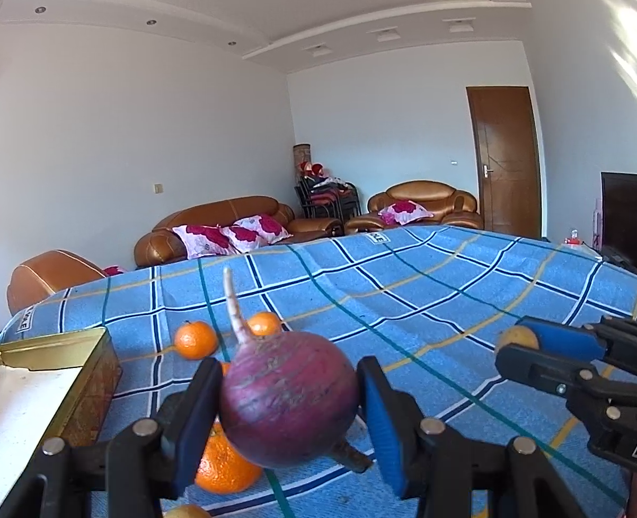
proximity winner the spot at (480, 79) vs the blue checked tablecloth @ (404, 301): the blue checked tablecloth @ (404, 301)
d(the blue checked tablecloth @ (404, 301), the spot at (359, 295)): 6 cm
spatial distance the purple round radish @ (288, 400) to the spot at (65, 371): 35 cm
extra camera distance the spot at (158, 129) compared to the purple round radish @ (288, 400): 259 cm
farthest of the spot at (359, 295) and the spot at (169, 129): the spot at (169, 129)
